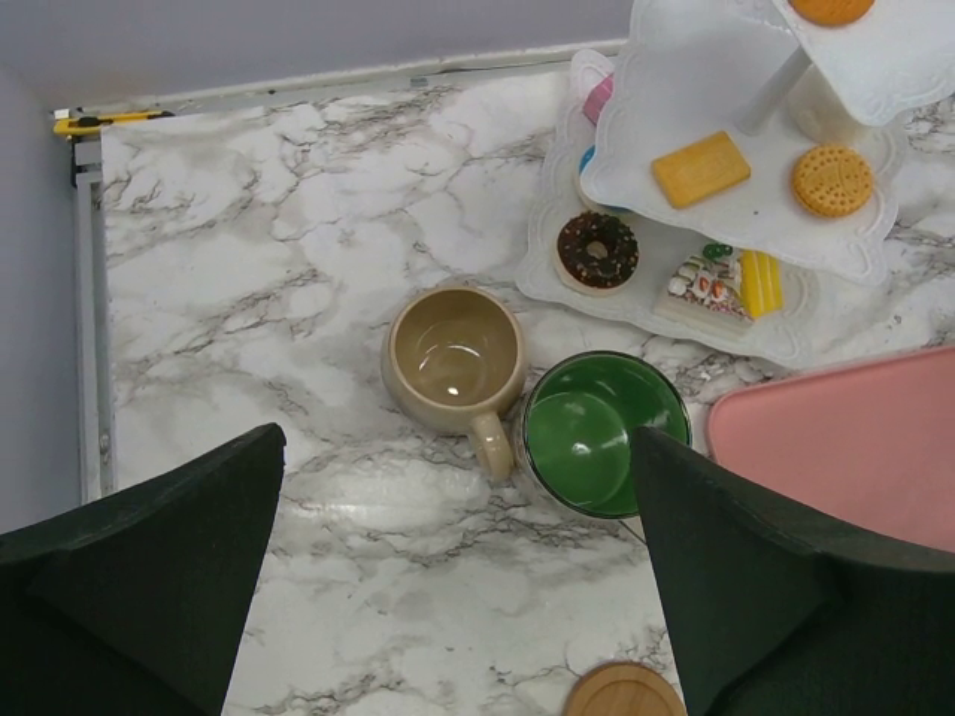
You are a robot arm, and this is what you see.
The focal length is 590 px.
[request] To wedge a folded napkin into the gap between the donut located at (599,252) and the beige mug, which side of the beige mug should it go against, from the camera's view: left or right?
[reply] right
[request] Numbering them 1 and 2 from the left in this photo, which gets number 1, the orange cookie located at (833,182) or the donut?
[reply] the donut
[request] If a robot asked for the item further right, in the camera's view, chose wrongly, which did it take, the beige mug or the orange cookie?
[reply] the beige mug
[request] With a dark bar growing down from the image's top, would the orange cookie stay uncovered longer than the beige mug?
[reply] no
